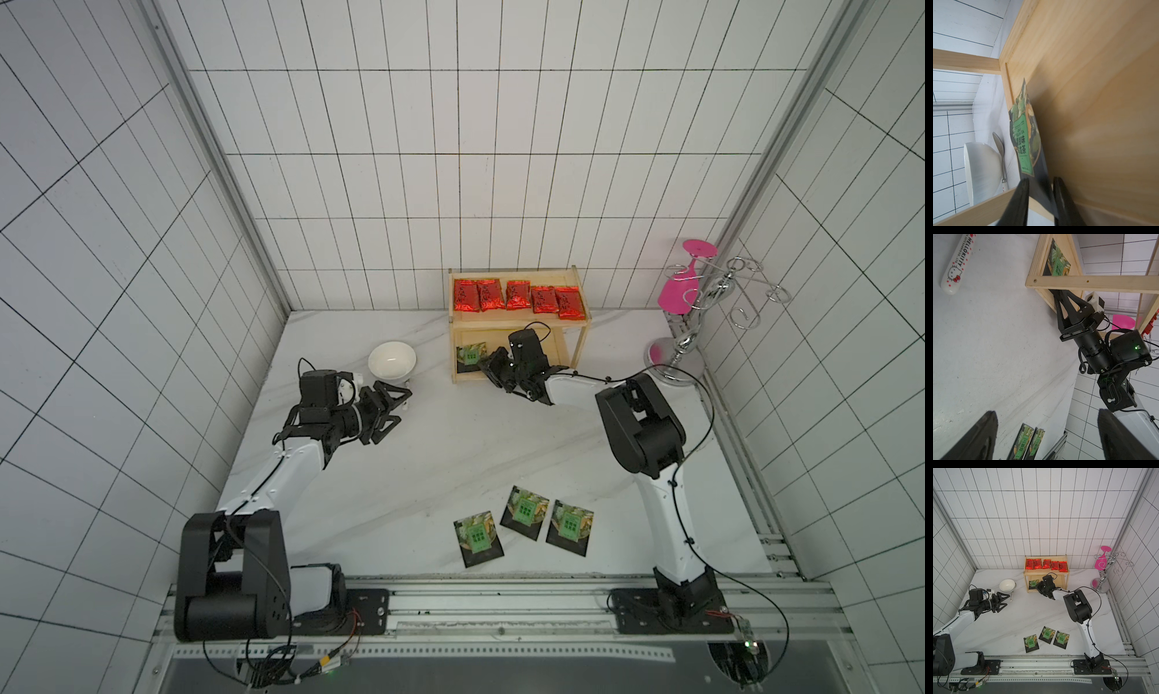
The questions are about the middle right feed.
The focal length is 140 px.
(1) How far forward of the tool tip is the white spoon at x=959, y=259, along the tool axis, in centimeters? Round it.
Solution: About 11 centimeters
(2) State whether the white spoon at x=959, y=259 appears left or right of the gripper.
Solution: Left
